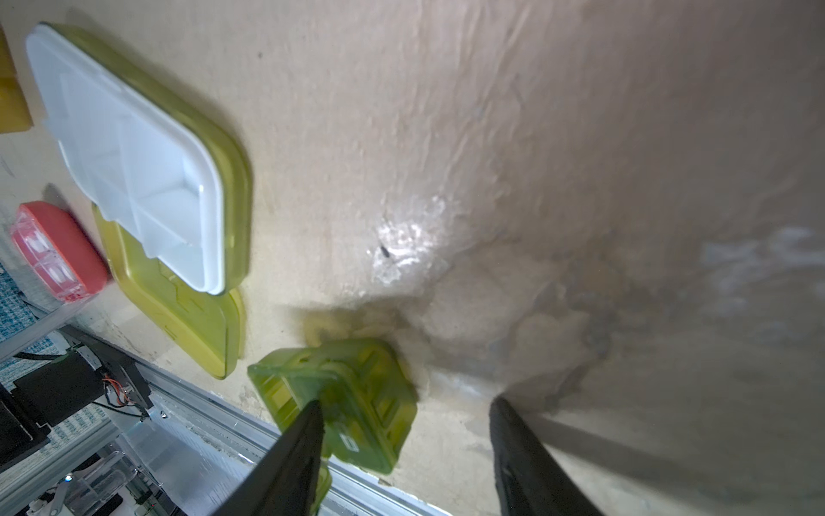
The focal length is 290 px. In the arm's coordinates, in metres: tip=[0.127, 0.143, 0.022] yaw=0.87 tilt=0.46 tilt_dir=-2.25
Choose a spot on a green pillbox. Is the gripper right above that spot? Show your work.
Green pillbox: pixel (353, 398)
Where the gripper would land: (428, 384)
Error right in the image ≈ -0.017 m
Error up in the image ≈ 0.008 m, after correcting for the viewing angle (in raw pixels, the point is below the landing spot)
Image right, in the arm's axes = (cos(yaw), sin(yaw)) = (cos(0.87), sin(0.87)) = (0.645, 0.764)
Image up, in the arm's axes = (-sin(yaw), cos(yaw)) = (-0.764, 0.645)
Move = error right × image right + error up × image up = -0.017 × (0.645, 0.764) + 0.008 × (-0.764, 0.645) = (-0.017, -0.008) m
Target = tip + move = (0.127, 0.143) + (-0.017, -0.008) = (0.110, 0.135) m
Length of the move = √((-0.017)² + (-0.008)²) = 0.019 m
Lined up (within 0.02 m)? 0.019 < 0.02, so yes
